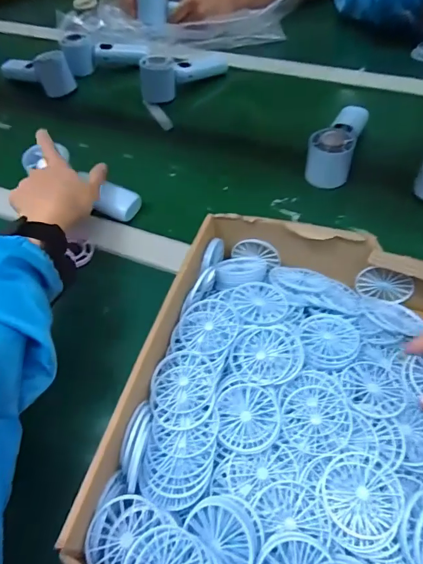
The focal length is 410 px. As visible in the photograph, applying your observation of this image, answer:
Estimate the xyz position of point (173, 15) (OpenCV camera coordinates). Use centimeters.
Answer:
(-7.3, -50.6, 77.1)

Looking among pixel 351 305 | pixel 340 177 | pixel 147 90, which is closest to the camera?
pixel 351 305

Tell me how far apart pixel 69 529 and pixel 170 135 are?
0.524 metres

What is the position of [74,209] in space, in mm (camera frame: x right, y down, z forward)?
(-141, -75, 419)

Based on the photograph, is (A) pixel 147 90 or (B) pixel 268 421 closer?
(B) pixel 268 421

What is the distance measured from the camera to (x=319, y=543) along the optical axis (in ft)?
0.842

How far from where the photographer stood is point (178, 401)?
0.316 m

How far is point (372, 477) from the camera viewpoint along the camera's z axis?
0.915ft

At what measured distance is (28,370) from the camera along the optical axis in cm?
31.6

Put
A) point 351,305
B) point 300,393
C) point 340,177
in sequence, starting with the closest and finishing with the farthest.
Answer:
point 300,393, point 351,305, point 340,177

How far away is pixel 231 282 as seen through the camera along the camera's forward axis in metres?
0.386

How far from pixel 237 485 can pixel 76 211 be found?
0.984ft

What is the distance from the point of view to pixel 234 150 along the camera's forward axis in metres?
0.638

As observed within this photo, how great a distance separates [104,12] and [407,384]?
85.5 cm

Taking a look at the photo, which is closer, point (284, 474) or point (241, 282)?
point (284, 474)

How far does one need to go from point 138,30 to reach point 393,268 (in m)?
0.678

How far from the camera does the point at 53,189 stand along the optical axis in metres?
0.418

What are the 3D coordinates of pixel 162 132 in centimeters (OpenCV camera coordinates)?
(-7.5, -22.7, 61.7)

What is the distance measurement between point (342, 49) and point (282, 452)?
77.9 cm

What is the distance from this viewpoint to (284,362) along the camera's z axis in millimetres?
332

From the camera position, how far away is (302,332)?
0.362 meters

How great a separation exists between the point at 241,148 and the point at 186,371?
0.429 meters

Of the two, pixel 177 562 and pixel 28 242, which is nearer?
pixel 177 562
